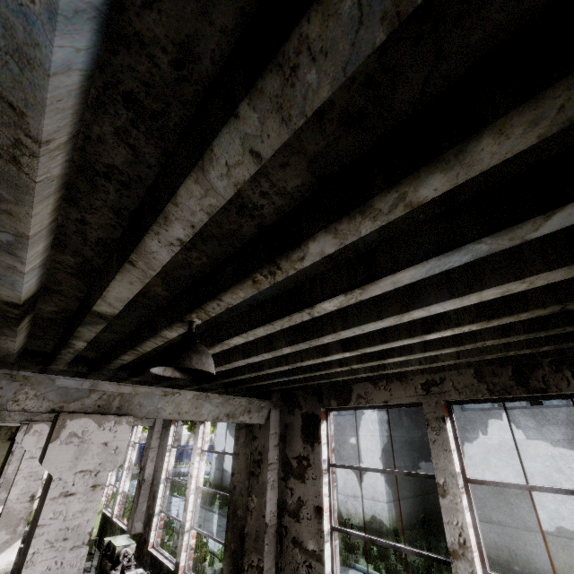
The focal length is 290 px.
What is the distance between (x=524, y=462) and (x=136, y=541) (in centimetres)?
1261

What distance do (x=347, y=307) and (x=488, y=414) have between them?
12.4m

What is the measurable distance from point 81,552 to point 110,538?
191 inches

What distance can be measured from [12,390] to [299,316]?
11.6ft

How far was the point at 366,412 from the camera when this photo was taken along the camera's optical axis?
14961 millimetres

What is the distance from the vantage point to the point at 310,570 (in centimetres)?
402

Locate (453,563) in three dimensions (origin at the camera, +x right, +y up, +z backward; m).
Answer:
(1.69, -2.81, -2.91)

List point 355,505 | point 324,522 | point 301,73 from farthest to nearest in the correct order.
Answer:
point 355,505, point 324,522, point 301,73

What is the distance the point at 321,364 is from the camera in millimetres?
3676

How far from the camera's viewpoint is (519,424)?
33.9 feet

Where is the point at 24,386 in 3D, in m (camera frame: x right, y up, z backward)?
(-3.01, -1.14, -3.30)

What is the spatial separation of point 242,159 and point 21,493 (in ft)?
33.6

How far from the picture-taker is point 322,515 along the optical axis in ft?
13.6

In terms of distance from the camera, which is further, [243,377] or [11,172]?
[243,377]

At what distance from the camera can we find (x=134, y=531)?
8086 millimetres

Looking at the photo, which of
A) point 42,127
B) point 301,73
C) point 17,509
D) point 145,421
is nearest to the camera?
point 301,73

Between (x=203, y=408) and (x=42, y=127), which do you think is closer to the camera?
(x=42, y=127)

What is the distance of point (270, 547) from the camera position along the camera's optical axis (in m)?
4.52

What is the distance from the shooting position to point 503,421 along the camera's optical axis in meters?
10.7

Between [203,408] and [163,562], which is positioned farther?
[163,562]

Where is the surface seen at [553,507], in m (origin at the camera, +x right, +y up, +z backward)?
(8.47, -6.99, -9.11)

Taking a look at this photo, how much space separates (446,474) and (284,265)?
3.35 metres

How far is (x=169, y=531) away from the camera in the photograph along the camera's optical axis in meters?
12.2
